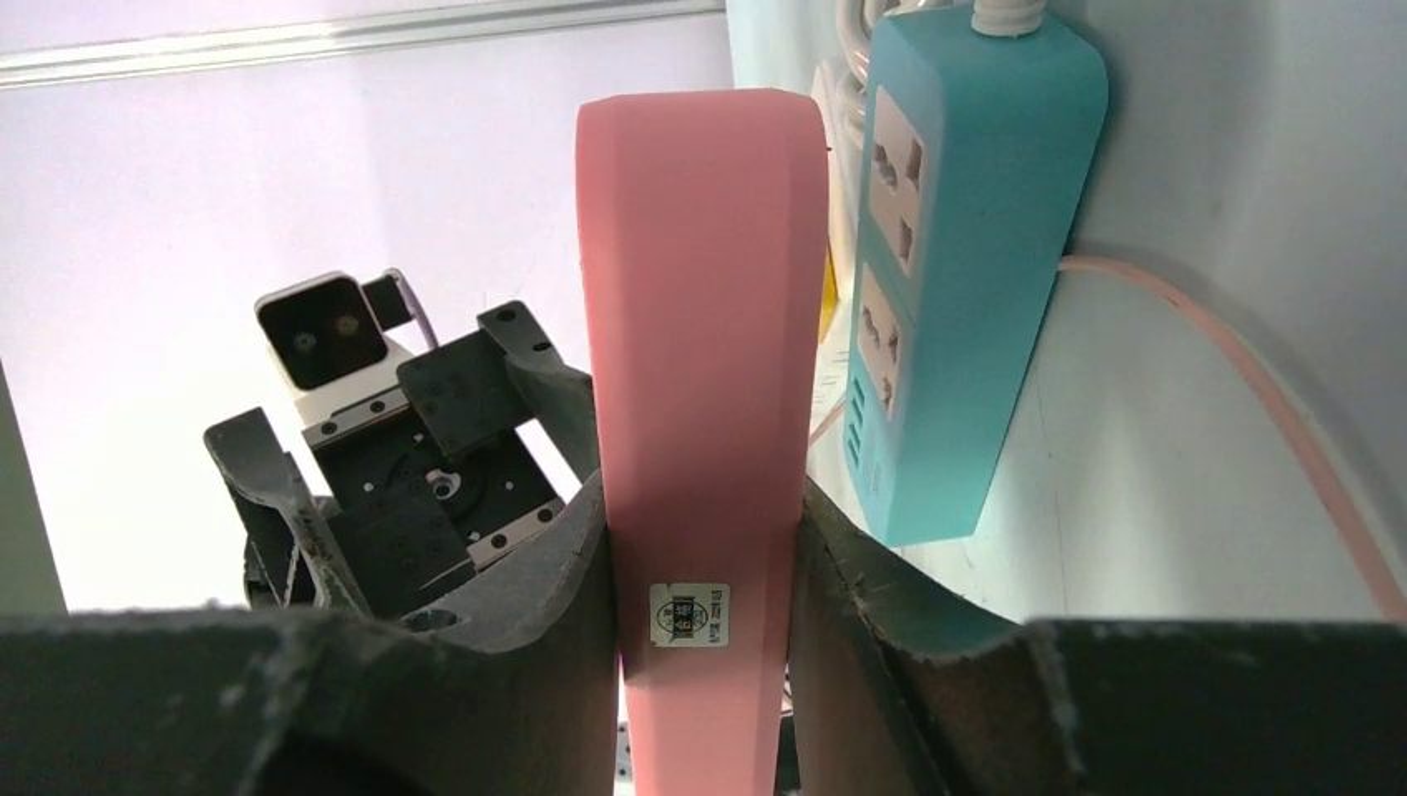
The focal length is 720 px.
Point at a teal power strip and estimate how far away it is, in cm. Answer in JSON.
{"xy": [984, 115], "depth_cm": 12.6}
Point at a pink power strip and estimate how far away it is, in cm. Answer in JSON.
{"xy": [701, 165], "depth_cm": 8.4}
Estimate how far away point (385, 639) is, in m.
0.04
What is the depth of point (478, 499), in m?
0.29
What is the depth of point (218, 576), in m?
0.93
